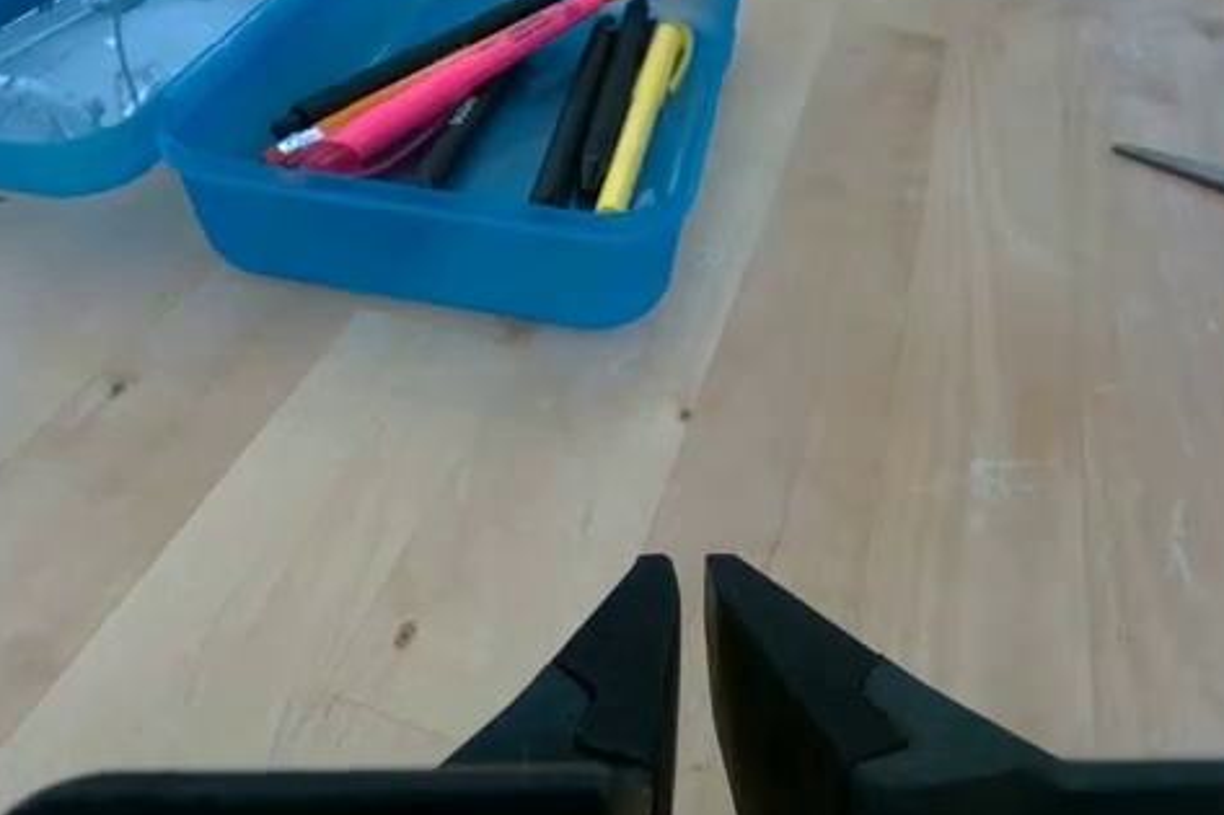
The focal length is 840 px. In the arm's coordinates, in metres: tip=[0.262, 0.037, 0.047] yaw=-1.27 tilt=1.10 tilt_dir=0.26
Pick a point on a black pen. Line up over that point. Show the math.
Black pen: at (612, 104)
Spot straight below the gripper: (634, 752)
Gap right in the picture ≈ -0.006 m
Gap up in the picture ≈ 0.203 m
Picture right, in the arm's axes = (cos(yaw), sin(yaw)) = (cos(-1.27), sin(-1.27)) = (0.296, -0.955)
Picture up, in the arm's axes = (-sin(yaw), cos(yaw)) = (0.955, 0.296)
Move = gap right × picture right + gap up × picture up = -0.006 × (0.296, -0.955) + 0.203 × (0.955, 0.296) = (0.192, 0.066) m
New position = tip + move = (0.262, 0.037) + (0.192, 0.066) = (0.454, 0.103) m
Length of the move = √(0.192² + 0.066²) = 0.203 m
Lined up already (within 0.02 m)? 0.203 ≥ 0.02, so no
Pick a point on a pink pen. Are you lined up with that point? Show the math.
Pink pen: at (423, 104)
Spot straight below the gripper: (634, 752)
Gap right in the picture ≈ -0.064 m
Gap up in the picture ≈ 0.187 m
Picture right, in the arm's axes = (cos(yaw), sin(yaw)) = (cos(-1.27), sin(-1.27)) = (0.296, -0.955)
Picture up, in the arm's axes = (-sin(yaw), cos(yaw)) = (0.955, 0.296)
Move = gap right × picture right + gap up × picture up = -0.064 × (0.296, -0.955) + 0.187 × (0.955, 0.296) = (0.160, 0.116) m
New position = tip + move = (0.262, 0.037) + (0.160, 0.116) = (0.422, 0.153) m
Length of the move = √(0.160² + 0.116²) = 0.198 m
Lined up (within 0.02 m)? 0.198 ≥ 0.02, so no
